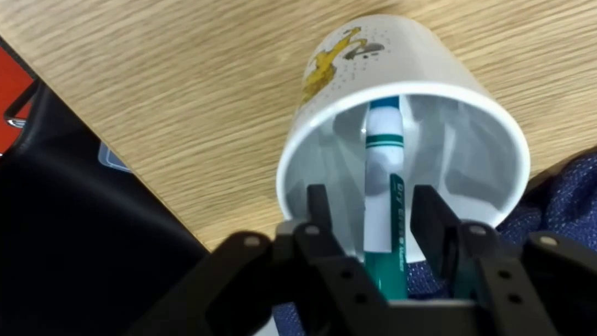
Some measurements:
the point at (43,22) observed depth:
20.7 cm
the point at (439,14) z-depth:
19.9 cm
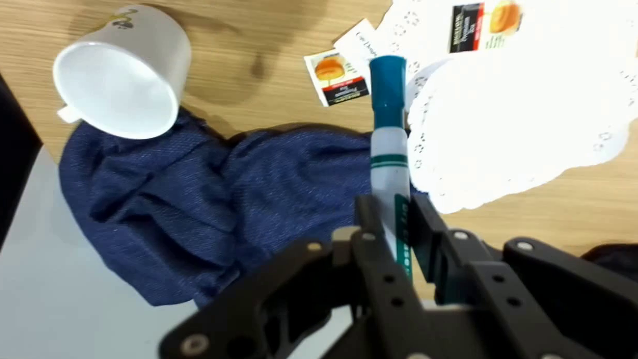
the point at (27,77) observed depth:
40.7 cm
the point at (627,144) z-depth:
45.2 cm
